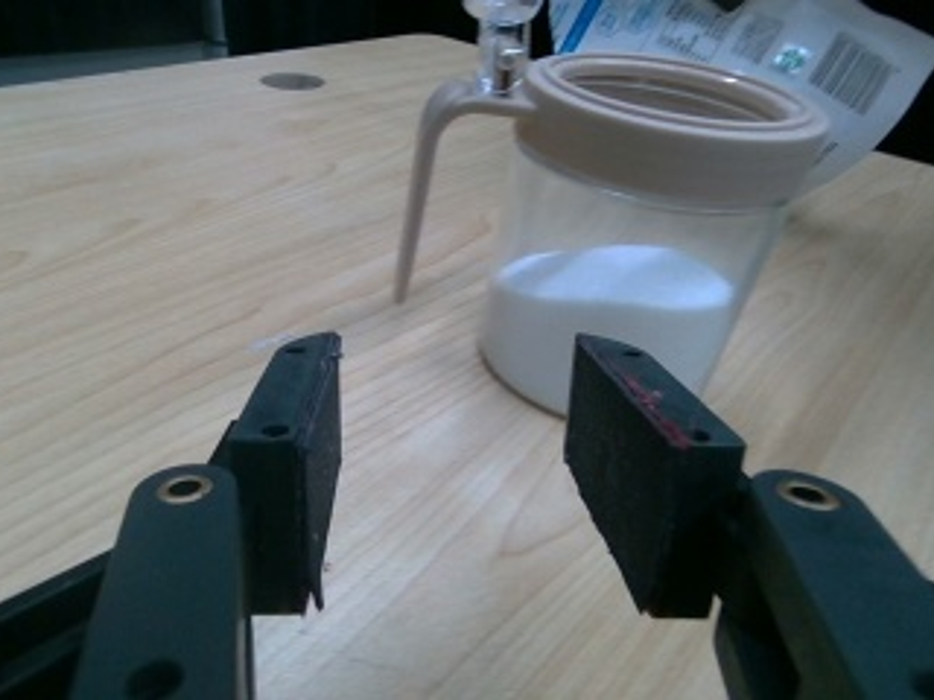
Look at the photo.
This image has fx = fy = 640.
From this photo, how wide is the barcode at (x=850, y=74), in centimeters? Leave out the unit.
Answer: 3.0
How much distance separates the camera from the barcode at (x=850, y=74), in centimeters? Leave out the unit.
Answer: 29.5
